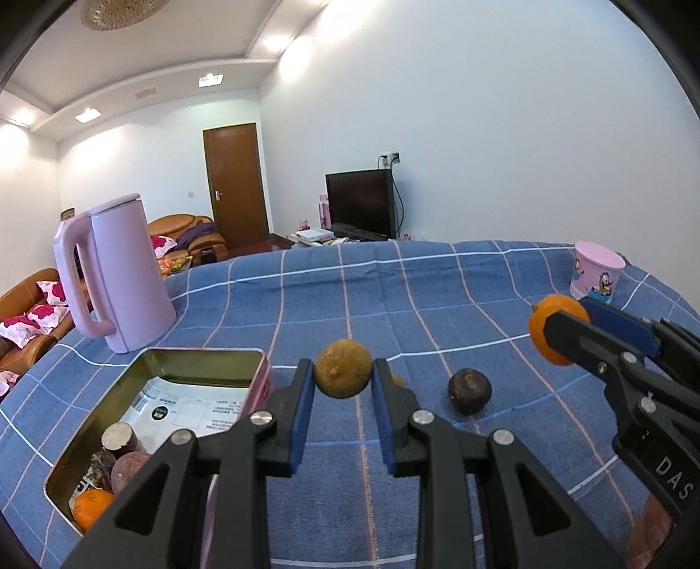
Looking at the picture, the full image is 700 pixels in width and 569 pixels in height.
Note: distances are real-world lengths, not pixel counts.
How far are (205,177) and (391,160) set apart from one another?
321.0 centimetres

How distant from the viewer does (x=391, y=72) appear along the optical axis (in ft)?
4.076

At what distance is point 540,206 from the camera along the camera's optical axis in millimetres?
863

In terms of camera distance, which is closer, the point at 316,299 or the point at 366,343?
the point at 366,343

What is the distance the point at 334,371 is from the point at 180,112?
4671 mm

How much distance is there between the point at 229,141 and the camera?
3411 mm

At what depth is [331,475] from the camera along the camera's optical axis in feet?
0.494

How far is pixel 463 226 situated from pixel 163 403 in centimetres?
143.9

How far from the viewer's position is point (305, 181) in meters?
2.763

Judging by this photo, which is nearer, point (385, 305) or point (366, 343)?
point (366, 343)

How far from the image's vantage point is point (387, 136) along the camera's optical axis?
4.975 ft

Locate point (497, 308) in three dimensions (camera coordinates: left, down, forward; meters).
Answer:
(-0.212, 0.012, 0.322)

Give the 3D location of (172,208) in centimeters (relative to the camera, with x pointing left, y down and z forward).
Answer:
(256.3, -136.8, 327.2)

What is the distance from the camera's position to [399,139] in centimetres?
144.3

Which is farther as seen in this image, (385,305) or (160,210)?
(160,210)

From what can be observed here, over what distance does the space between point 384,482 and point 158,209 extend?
4.356 meters

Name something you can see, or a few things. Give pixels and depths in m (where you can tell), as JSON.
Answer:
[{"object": "dark purple fruit", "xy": [469, 390], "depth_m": 0.181}, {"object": "open tin box", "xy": [205, 363], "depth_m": 0.224}, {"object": "pink cartoon cup", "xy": [597, 272]}, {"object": "yellow-brown fruit", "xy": [344, 370], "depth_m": 0.108}, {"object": "lilac kettle", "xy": [117, 272], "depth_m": 0.263}, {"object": "blue checked cloth", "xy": [437, 285], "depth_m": 0.370}]

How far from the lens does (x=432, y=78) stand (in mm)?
1039
